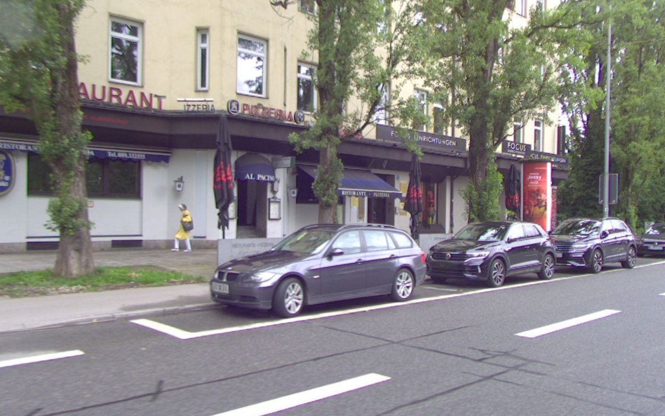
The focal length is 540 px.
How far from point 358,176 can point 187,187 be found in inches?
321

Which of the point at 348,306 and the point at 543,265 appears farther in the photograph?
the point at 543,265

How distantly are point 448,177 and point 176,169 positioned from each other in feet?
54.2

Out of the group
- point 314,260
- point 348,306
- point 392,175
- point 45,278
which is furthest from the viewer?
point 392,175

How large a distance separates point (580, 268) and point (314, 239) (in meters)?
10.6

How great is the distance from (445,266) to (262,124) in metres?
9.32

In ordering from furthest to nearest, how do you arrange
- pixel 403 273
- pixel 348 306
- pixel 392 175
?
pixel 392 175 > pixel 403 273 > pixel 348 306

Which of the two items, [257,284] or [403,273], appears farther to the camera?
[403,273]

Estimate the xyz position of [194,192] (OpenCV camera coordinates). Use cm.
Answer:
(-509, -54, 1977)

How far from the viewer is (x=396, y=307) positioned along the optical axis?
9.38m

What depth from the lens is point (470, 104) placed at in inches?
783

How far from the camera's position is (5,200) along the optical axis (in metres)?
16.3

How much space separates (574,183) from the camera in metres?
45.1

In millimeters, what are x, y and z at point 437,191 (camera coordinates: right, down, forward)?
(6009, -880, 31401)

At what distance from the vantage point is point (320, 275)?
8.89 m

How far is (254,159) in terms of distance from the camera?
788 inches

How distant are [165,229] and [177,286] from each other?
30.3 ft

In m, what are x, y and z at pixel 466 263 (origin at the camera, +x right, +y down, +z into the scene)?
(3.06, 1.23, 12.54)

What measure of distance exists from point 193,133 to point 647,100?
87.6ft

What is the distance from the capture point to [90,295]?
980 centimetres

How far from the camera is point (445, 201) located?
31.0 m

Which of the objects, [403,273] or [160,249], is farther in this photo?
[160,249]

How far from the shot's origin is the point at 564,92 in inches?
814
